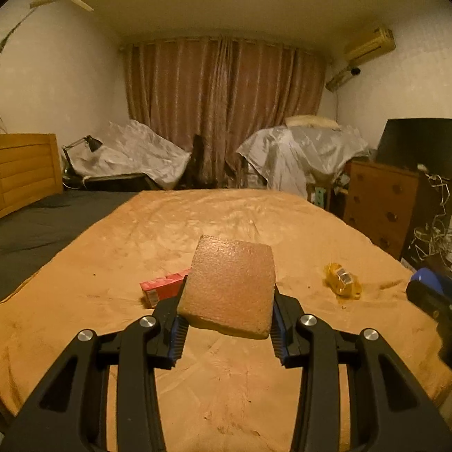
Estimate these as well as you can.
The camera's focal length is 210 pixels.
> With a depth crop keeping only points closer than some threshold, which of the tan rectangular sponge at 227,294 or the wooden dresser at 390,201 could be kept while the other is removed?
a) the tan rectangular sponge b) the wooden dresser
a
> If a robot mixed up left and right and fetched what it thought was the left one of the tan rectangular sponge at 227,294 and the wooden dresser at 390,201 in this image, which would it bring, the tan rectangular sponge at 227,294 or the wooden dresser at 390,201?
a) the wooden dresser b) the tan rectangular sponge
a
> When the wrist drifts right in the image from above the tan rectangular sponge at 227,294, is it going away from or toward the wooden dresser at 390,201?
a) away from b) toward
b
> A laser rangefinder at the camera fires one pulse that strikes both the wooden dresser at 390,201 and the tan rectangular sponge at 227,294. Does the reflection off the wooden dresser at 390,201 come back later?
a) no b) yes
b
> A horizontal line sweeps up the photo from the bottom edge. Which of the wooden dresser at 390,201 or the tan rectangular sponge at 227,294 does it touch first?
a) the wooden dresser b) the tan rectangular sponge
b
